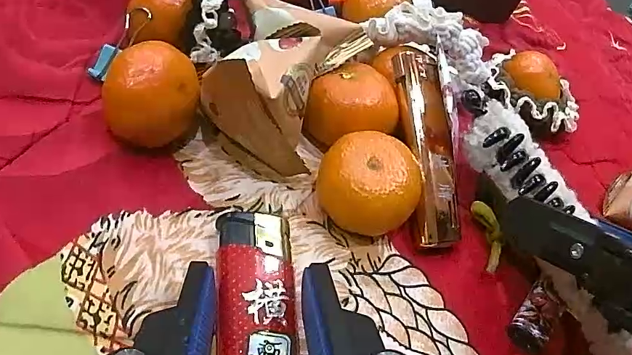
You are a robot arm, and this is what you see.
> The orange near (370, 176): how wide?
About 37mm, judging by the image.
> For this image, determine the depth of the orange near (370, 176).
Approximately 146mm.
